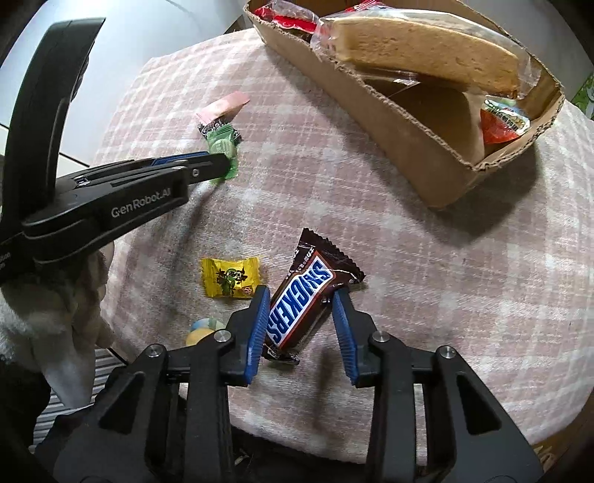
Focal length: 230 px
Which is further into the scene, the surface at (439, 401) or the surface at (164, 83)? The surface at (164, 83) is further.
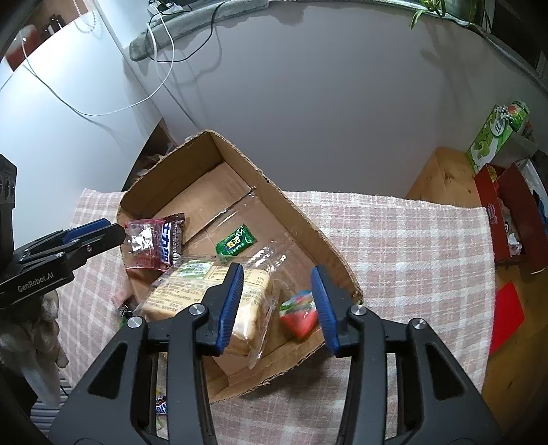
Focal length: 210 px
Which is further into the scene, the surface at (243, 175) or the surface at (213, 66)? The surface at (213, 66) is further.
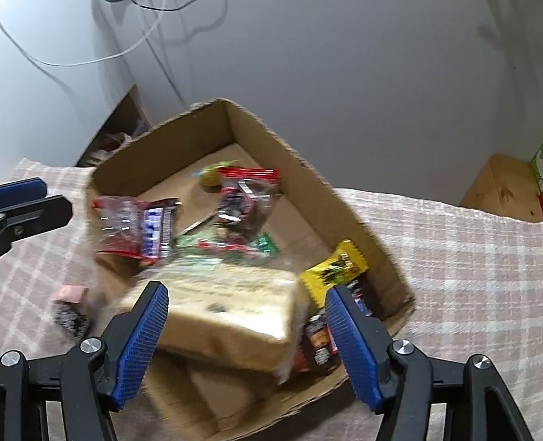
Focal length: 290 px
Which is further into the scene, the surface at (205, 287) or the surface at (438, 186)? The surface at (438, 186) is further.
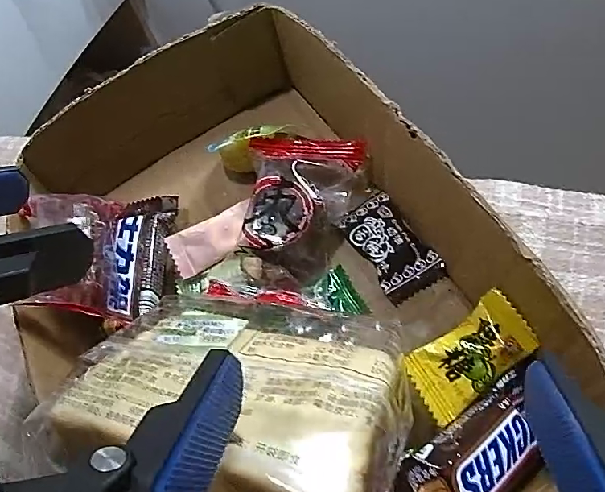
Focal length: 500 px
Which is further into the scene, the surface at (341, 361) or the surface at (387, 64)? The surface at (387, 64) is further.
